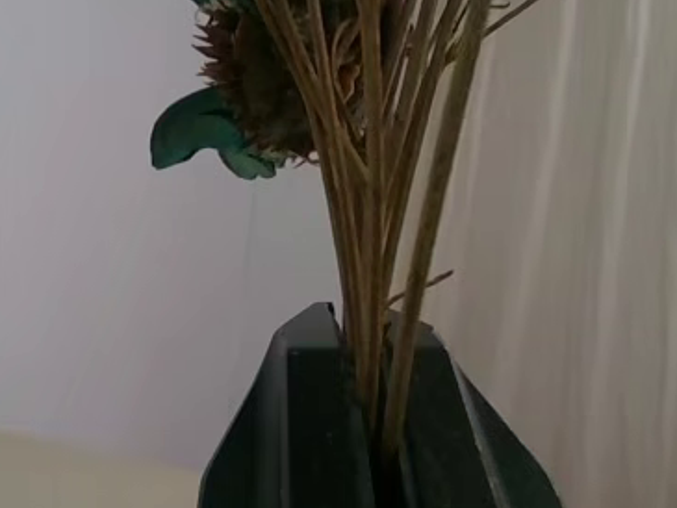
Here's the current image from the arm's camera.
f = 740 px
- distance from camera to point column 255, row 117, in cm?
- 9.6 cm
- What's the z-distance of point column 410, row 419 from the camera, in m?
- 0.066 m
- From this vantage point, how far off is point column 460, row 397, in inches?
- 2.7 in
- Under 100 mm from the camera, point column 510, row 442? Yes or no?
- yes
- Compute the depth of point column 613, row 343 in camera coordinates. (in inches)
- 51.1 in
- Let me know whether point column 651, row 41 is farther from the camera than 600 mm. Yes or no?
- yes
